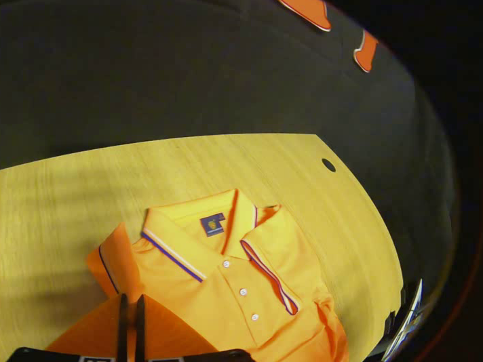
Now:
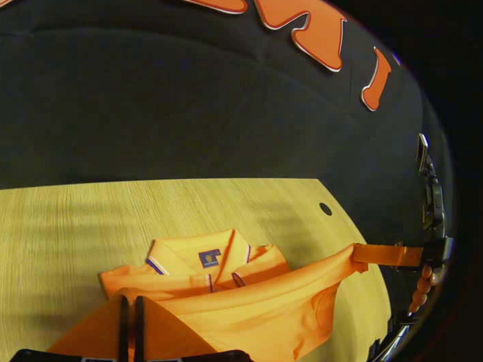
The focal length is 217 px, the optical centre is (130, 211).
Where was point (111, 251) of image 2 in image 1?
[101, 226]
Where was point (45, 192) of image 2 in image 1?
[21, 171]
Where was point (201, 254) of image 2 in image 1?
[203, 220]
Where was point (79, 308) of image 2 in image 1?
[74, 297]
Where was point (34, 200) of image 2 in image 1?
[11, 181]
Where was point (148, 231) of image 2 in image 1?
[140, 199]
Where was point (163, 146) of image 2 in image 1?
[146, 102]
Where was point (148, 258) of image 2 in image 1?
[143, 231]
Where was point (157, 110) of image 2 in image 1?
[133, 63]
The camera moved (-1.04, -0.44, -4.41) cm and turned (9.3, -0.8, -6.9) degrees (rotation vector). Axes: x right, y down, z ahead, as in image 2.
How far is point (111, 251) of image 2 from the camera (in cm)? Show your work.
Match in image 1: (101, 226)
Lens distortion: too large to triangulate
Depth ~ 31.6 cm
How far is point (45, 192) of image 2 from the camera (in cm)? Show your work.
Match in image 1: (21, 171)
Lens distortion: too large to triangulate
Depth ~ 38.6 cm
